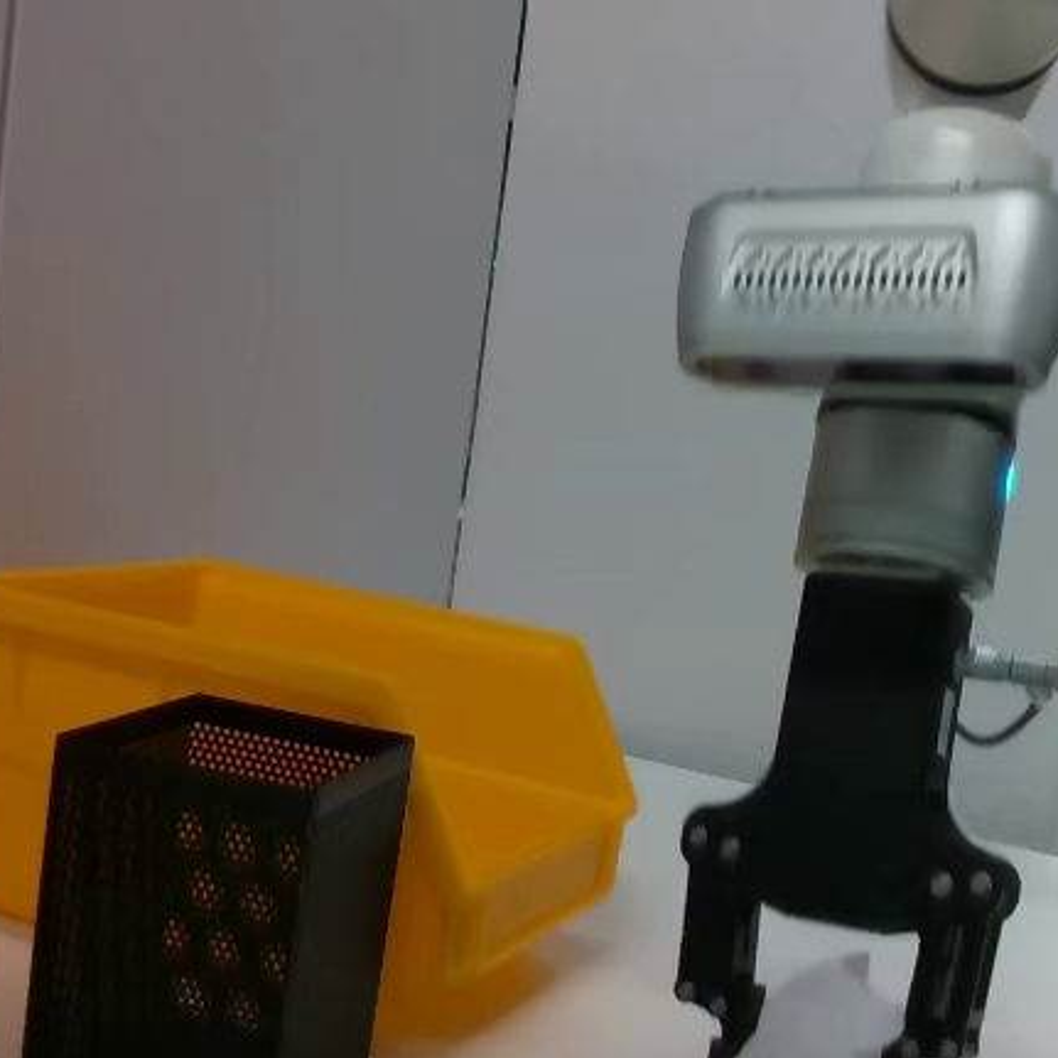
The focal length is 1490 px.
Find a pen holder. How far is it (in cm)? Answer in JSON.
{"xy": [200, 934], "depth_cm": 38.9}
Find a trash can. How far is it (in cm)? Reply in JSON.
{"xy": [347, 713], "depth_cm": 47.3}
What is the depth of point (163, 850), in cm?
38.8
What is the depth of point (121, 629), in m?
0.502
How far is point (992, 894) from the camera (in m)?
0.392
